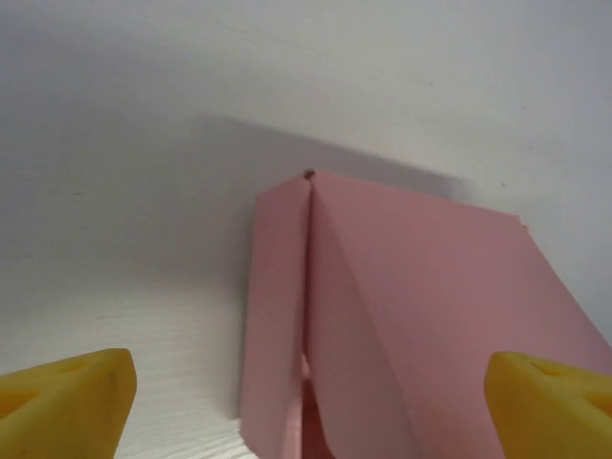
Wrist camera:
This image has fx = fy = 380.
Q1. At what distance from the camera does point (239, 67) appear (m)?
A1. 0.17

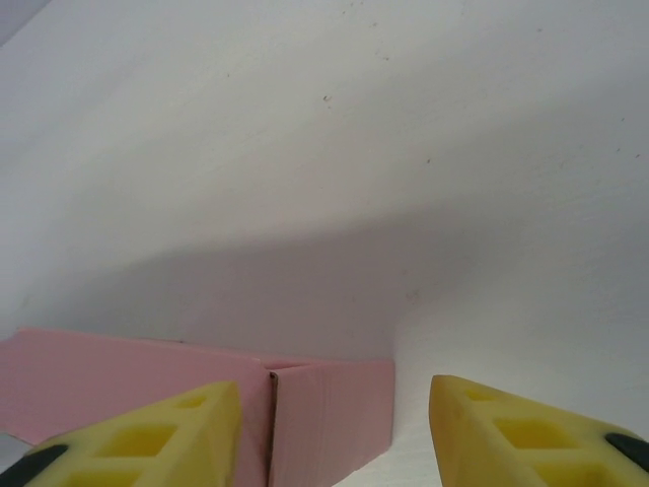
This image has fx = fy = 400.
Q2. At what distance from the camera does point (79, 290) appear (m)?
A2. 0.33

